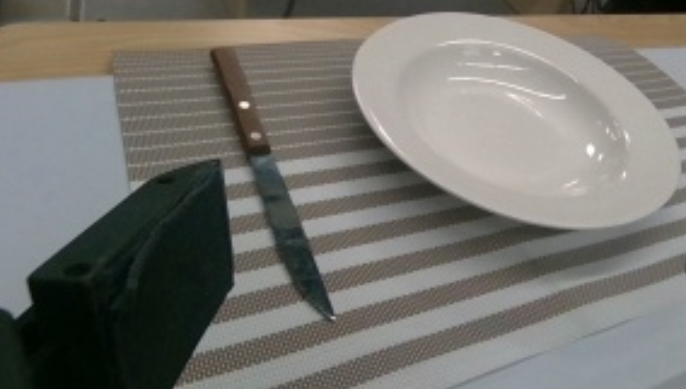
The scene depth at the plate at (515, 114) is 355 millimeters.
The estimated depth of pixel (655, 143) from the camera is 315 millimeters.
Looking through the camera, the striped mat at (438, 274) is about 264 millimeters away.
Pixel (358, 32) and the striped mat at (438, 274) sit about 271 millimeters from each other.
